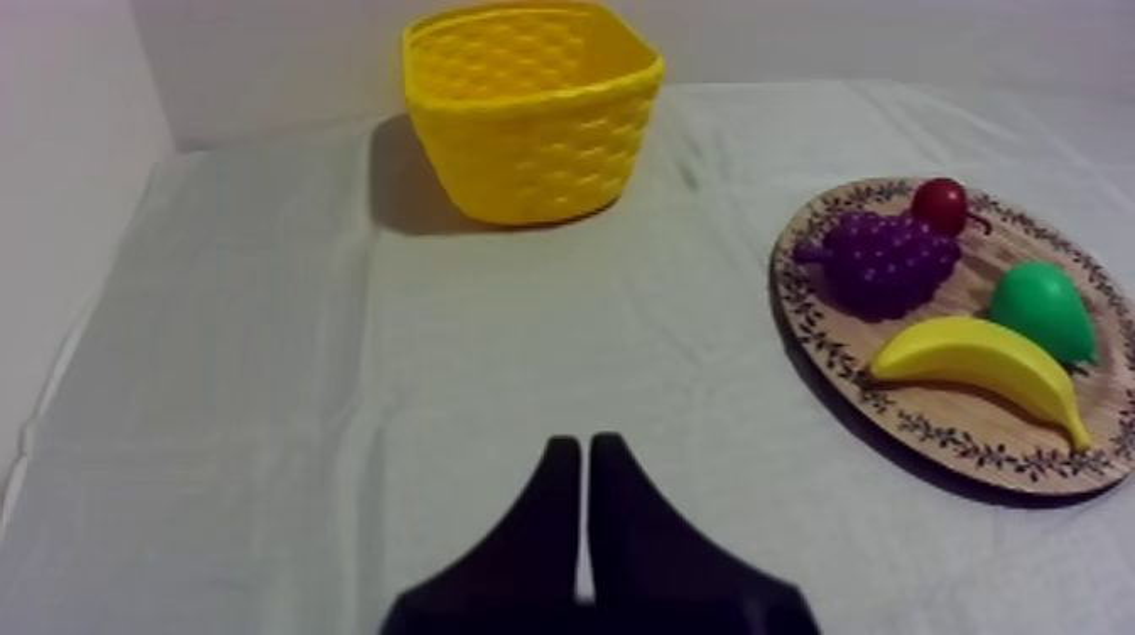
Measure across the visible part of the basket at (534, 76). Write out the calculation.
True size ~ 16.7 cm
Opposite edges: (412, 118), (649, 107)
Size in pixels = sqrt((649 - 412)**2 + (118 - 107)**2) = 237 px
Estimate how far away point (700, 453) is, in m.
0.342
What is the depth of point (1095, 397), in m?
0.337
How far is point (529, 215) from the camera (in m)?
0.484
